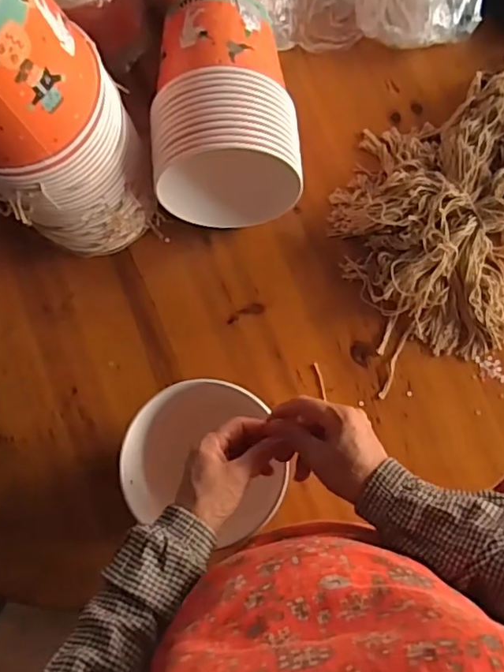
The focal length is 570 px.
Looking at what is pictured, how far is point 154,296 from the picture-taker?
2.420 feet

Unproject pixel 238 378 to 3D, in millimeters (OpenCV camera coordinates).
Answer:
(-15, 55, 703)

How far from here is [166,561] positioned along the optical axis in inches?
17.04

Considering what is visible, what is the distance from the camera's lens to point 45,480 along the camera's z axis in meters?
0.702

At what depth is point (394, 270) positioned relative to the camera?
69.1cm

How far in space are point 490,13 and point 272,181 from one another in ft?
1.330

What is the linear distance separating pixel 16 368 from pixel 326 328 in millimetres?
387

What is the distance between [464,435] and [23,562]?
1.791ft

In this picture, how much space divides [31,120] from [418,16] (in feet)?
1.684

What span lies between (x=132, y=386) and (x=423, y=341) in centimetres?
36.5

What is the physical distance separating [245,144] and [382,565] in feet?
1.451

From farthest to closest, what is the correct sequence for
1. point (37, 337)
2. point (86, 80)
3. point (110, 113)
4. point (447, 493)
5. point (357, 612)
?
point (37, 337)
point (110, 113)
point (86, 80)
point (447, 493)
point (357, 612)

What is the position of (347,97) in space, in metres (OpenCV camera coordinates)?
(0.130, -0.316, 0.769)

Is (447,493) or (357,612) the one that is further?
(447,493)

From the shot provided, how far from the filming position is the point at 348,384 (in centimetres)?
69.1

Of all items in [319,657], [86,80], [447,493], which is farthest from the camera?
[86,80]

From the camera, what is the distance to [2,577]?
26.48 inches

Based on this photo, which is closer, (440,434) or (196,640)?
(196,640)

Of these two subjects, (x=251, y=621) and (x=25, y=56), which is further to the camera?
(x=25, y=56)

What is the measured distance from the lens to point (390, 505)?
0.431 m

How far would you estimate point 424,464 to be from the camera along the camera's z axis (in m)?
0.668

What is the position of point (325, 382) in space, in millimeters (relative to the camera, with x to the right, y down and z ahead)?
(92, 59, 693)

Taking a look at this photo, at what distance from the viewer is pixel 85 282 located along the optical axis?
0.750 metres
